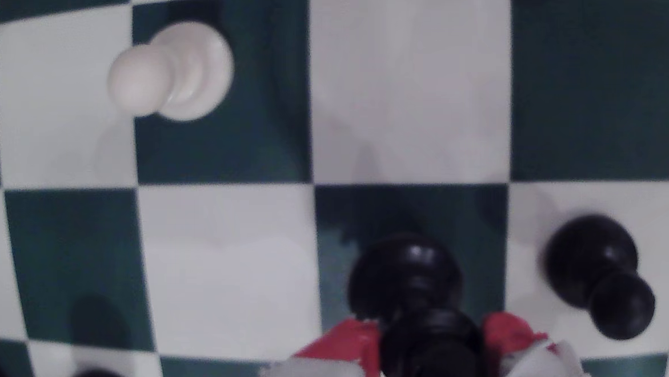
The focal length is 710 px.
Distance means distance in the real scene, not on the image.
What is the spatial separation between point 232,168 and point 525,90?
5.9cm

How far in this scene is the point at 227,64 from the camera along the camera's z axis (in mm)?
132

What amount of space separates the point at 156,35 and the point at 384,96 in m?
0.046

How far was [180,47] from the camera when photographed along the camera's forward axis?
12.6 cm

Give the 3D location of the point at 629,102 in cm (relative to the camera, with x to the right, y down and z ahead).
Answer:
(5.6, -1.7, 12.6)

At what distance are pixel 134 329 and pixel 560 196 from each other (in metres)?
0.095

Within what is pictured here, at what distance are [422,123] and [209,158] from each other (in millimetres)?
42

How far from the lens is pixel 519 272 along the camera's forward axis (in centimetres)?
13.6

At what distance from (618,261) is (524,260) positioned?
0.77 inches

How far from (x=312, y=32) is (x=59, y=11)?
57 millimetres

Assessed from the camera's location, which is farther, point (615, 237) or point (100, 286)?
point (100, 286)

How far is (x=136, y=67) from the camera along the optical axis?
0.107 metres

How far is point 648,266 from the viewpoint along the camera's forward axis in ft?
0.433

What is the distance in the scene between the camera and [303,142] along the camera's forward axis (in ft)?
0.444

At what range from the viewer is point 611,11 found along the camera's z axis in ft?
0.404

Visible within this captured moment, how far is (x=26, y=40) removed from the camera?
0.138 meters

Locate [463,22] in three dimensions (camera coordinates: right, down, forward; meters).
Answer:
(0.024, -0.031, 0.127)

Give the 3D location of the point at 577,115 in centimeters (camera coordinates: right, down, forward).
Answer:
(4.6, -1.4, 12.8)

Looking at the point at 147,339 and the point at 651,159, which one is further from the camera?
the point at 147,339

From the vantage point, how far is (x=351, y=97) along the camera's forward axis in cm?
13.3

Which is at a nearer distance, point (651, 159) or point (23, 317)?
point (651, 159)
